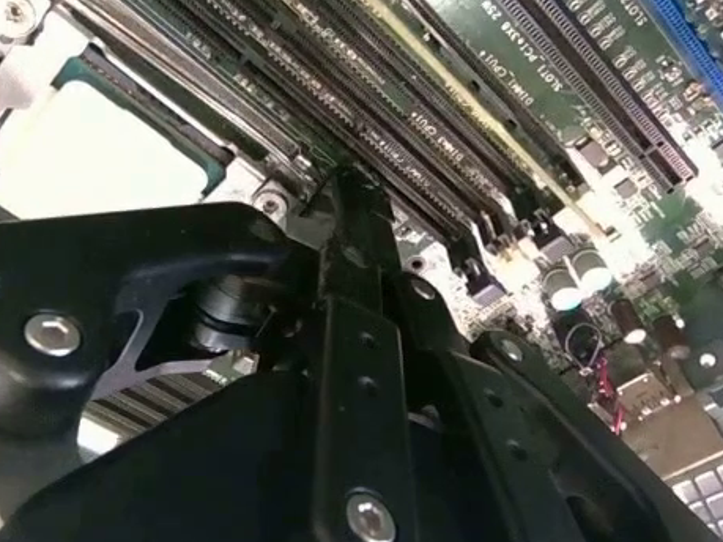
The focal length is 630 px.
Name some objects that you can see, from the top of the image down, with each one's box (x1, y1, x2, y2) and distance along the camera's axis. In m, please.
silver cylindrical capacitor: [572, 249, 614, 295]; 0.166 m
silver cylindrical capacitor: [543, 266, 583, 312]; 0.170 m

